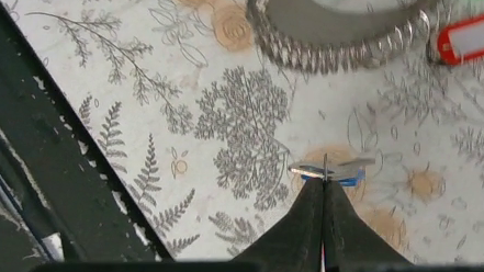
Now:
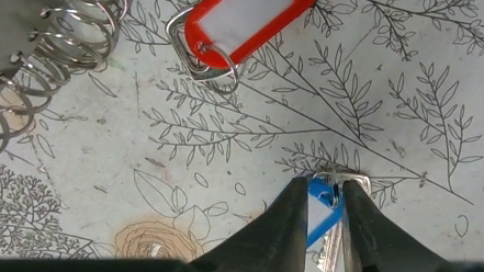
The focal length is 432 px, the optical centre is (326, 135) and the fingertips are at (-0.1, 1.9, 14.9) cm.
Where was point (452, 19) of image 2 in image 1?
out of view
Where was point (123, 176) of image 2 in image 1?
[343, 111]
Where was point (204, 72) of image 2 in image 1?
[437, 62]
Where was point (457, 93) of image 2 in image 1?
out of view
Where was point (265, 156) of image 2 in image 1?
[445, 130]
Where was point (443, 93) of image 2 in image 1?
out of view
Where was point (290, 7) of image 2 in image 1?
out of view
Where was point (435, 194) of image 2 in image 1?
out of view
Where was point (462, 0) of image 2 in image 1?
out of view
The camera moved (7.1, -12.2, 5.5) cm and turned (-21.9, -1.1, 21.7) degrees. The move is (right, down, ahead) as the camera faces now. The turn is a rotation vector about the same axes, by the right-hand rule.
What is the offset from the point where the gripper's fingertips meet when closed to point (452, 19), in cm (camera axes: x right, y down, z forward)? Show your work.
Match in image 1: out of view, so can't triangulate
Depth by eye ≈ 13.6 cm
Right of the camera = (x - centre x) · depth / focal length = (452 - 326) · 13.6 / 432 = 4.0 cm
Down from the camera = (y - centre y) · depth / focal length = (19 - 135) · 13.6 / 432 = -3.7 cm
From the fingertips = (right, down, depth) - fingertips = (4.0, -3.7, 13.6) - (-0.1, 1.9, 14.9) = (4.1, -5.6, -1.3) cm
Between the fingers? no
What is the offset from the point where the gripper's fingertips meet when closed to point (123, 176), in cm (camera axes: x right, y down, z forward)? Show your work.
Match in image 1: (343, 111)
Lens distortion: small
With the camera's turn undone = (343, 111) rotated by (21.9, 1.1, -21.7) degrees = (309, -70)
Disparity in y = -70 - 176 = -246 px
Pixels from centre = -70 - 135 = -205 px
Depth = (focal length · move down - pixels from centre · move ahead) / disparity = (432 · (-12.2) - (-205) · 5.5) / (-246) = (-5270.4 - (-1127.5)) / (-246) = -4142.9 / (-246) = 16.8 cm
Right of the camera = (x - centre x) · depth / focal length = (123 - 326) · 16.8 / 432 = -7.9 cm
Down from the camera = (y - centre y) · depth / focal length = (176 - 135) · 16.8 / 432 = 1.6 cm
From the fingertips = (right, down, depth) - fingertips = (-7.9, 1.6, 16.8) - (-0.1, 1.9, 14.9) = (-7.8, -0.3, 1.9) cm
Between the fingers? no
